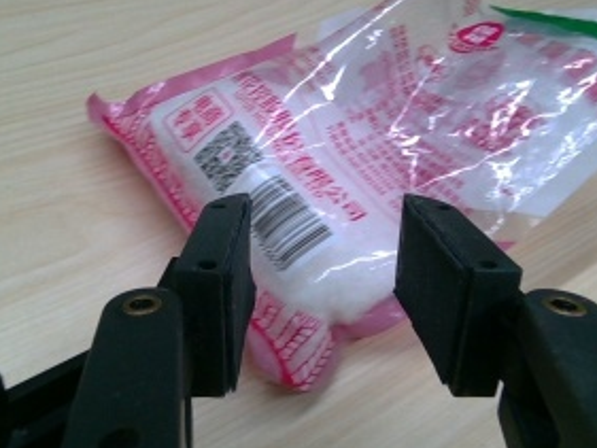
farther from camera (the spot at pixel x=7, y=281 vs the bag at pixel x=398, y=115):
the bag at pixel x=398, y=115
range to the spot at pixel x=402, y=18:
197 mm
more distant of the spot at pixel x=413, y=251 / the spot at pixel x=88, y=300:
the spot at pixel x=88, y=300
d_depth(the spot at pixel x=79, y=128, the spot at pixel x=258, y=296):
65 mm
